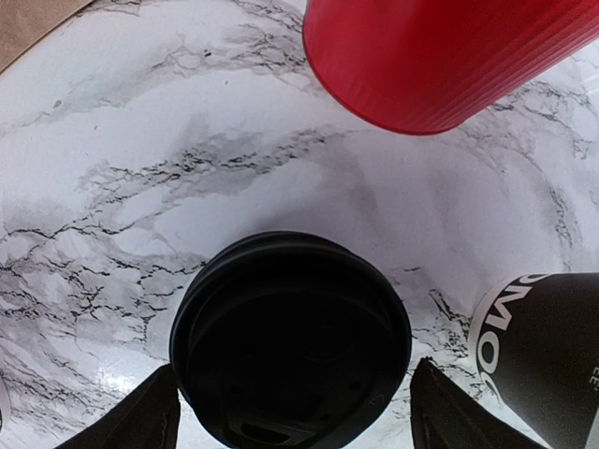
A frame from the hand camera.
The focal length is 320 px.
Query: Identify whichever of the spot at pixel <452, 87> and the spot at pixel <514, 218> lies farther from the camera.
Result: the spot at pixel <514, 218>
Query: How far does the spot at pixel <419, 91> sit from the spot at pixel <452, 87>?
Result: approx. 1.3cm
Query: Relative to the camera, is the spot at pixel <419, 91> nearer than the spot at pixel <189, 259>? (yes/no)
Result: yes
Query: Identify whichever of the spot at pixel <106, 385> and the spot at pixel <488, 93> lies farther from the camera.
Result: the spot at pixel <106, 385>
